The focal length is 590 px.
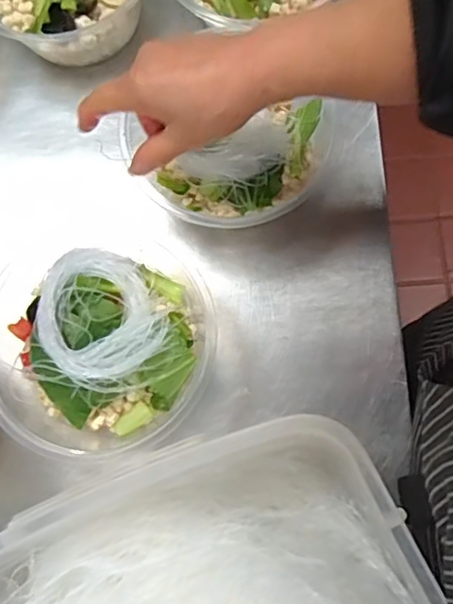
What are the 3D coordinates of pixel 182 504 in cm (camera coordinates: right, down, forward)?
(-2.7, 13.1, 38.7)

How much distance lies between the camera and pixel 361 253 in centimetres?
48.9

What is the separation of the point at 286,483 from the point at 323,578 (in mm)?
77

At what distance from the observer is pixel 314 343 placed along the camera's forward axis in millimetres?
474

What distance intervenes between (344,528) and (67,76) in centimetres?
45.9

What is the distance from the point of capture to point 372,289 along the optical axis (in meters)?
0.478

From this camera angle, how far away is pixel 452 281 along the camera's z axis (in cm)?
124.1

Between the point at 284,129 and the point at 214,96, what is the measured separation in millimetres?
127

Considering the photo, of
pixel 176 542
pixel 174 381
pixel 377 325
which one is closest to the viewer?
pixel 176 542

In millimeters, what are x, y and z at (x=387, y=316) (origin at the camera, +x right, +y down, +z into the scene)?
(133, 12, 471)

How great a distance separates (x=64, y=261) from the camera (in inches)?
16.73

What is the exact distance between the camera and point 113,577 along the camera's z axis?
1.182 feet

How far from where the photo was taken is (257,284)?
48.9 cm

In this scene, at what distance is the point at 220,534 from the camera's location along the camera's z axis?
1.194 feet

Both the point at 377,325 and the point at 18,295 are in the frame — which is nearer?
the point at 377,325

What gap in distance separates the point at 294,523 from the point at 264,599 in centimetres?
6.4

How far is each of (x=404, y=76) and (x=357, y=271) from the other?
0.185 m

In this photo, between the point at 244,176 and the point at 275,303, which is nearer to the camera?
the point at 244,176

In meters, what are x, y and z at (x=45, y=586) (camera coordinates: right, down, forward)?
(-0.108, 0.171, 0.366)

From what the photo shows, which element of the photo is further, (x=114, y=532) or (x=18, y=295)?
(x=18, y=295)

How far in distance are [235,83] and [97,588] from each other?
31.0 cm

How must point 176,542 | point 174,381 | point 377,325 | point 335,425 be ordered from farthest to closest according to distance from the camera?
point 377,325 > point 174,381 > point 176,542 > point 335,425

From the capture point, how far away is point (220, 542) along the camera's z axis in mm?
359
